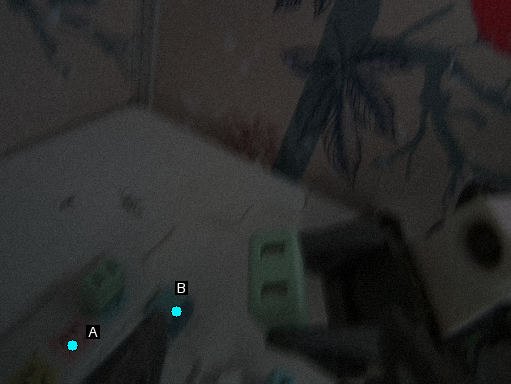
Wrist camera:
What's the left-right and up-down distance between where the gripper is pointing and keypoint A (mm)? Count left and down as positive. (205, 184)
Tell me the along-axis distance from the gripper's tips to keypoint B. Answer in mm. 160
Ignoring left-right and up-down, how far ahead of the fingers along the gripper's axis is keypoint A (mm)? 106
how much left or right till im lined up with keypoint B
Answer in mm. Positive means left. 118
